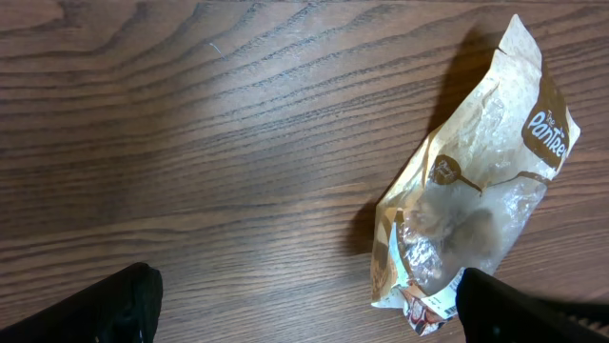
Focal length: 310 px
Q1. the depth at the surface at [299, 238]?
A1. 22.2 cm

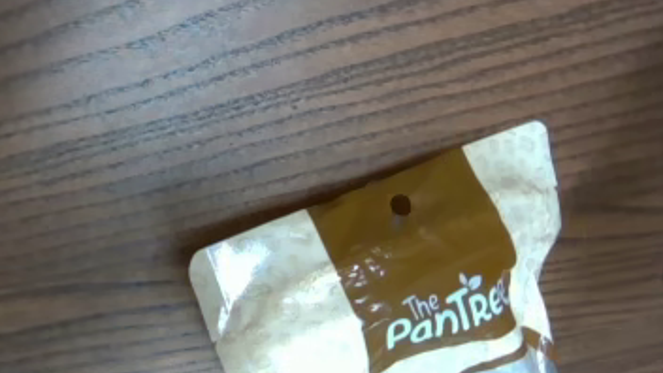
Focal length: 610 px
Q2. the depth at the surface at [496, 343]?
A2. 22.0 cm

